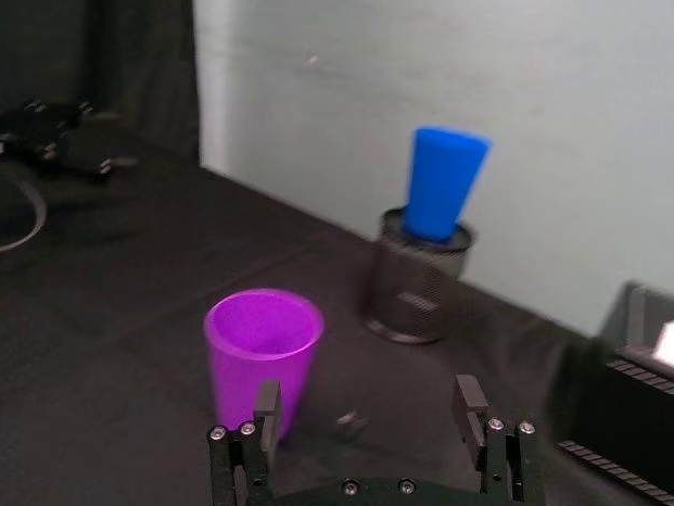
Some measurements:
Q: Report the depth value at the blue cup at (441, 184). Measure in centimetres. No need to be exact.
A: 34
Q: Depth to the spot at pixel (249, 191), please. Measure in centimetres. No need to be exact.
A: 64
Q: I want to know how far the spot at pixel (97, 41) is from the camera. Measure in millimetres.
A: 787
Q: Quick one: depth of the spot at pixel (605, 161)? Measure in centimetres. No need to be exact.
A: 64
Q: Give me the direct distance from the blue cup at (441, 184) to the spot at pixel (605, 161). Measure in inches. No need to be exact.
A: 18
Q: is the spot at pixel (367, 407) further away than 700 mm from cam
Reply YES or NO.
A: NO
